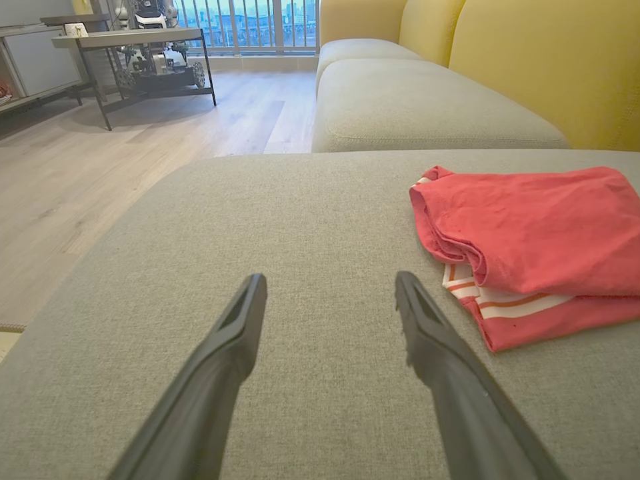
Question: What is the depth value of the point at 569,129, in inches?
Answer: 29

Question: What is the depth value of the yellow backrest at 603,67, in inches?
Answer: 26

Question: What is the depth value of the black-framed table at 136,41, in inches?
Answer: 69

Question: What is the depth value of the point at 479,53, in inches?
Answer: 48

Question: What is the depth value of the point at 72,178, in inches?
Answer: 53

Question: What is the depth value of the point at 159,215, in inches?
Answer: 15

